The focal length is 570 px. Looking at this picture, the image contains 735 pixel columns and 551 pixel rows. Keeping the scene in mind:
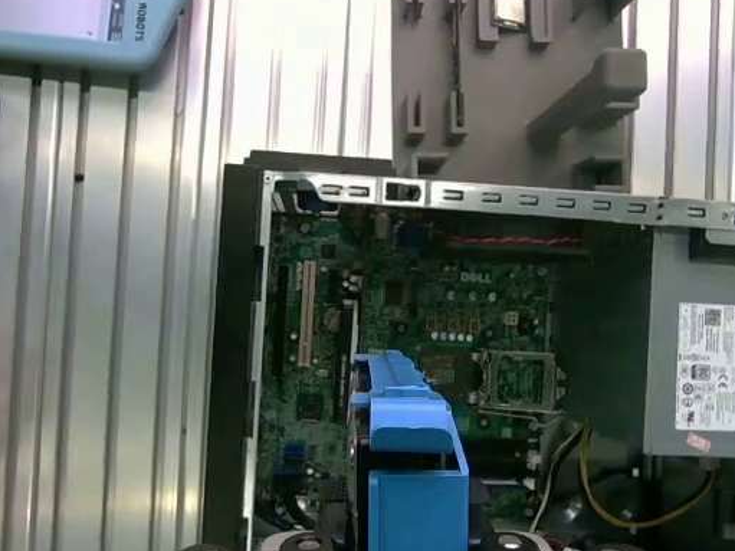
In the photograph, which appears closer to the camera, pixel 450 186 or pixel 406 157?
pixel 450 186

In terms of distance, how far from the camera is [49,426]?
0.47m

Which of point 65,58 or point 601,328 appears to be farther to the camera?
point 65,58

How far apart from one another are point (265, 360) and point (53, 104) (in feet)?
0.93

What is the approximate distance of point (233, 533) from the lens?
12.09 inches

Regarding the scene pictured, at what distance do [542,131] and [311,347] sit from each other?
0.27m

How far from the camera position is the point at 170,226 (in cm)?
48.5

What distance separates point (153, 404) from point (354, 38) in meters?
0.36

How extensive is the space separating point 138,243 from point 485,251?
0.949 feet

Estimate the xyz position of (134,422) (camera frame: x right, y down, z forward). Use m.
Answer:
(-0.196, 0.124, 0.475)

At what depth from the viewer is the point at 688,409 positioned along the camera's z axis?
13.64 inches

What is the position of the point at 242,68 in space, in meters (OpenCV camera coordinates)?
(-0.108, -0.179, 0.495)

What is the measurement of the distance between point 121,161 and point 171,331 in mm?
151

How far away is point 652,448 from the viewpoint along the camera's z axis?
13.54 inches

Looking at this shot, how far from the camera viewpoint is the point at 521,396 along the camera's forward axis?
0.48m

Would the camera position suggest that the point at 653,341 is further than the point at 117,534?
No

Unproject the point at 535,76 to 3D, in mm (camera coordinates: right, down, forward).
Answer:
(148, -175, 507)

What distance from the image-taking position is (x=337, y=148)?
0.50 metres

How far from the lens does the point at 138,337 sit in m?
0.48

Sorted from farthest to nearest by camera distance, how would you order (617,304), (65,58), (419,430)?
(65,58)
(617,304)
(419,430)

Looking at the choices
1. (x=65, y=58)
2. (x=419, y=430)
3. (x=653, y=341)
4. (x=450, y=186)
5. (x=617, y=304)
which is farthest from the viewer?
(x=65, y=58)

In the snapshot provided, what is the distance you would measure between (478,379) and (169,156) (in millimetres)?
323

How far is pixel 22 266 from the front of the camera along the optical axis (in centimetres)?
47.6
